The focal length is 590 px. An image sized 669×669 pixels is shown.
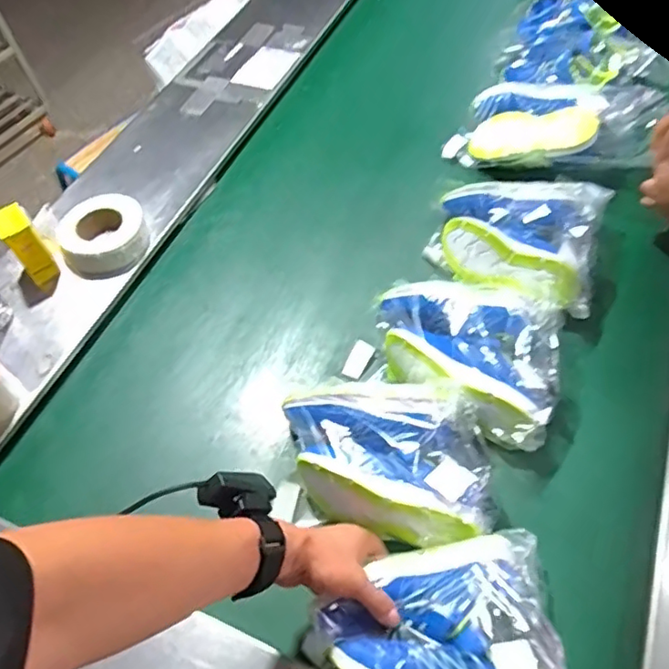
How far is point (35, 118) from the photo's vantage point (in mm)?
2495

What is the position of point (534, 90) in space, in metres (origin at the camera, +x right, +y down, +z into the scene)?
(0.343, -0.418, 1.003)

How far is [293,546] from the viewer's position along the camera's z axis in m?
0.503

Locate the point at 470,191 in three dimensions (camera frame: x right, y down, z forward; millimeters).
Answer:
(206, -215, 884)

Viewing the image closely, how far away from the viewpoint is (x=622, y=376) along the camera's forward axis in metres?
0.777

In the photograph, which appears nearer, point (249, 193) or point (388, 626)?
point (388, 626)

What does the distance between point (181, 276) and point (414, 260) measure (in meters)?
0.376

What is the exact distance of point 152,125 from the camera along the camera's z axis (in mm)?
1178

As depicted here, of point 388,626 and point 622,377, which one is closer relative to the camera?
point 388,626

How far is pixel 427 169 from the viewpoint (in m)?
1.028

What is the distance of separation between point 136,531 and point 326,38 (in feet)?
4.110

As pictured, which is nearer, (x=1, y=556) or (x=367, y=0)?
(x=1, y=556)

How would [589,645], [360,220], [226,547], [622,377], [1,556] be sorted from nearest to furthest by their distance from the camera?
1. [1,556]
2. [226,547]
3. [589,645]
4. [622,377]
5. [360,220]

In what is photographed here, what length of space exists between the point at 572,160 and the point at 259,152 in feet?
1.852

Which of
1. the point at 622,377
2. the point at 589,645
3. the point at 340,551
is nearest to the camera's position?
the point at 340,551

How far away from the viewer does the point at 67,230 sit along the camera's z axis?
36.65 inches

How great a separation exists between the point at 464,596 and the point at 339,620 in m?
0.121

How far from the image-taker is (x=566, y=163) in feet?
3.070

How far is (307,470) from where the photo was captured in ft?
2.206

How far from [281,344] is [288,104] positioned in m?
0.607

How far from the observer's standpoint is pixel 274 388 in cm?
80.6

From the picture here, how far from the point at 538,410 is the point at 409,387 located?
15.0cm

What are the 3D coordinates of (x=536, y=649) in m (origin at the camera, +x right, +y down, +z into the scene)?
(0.181, 0.283, 0.525)
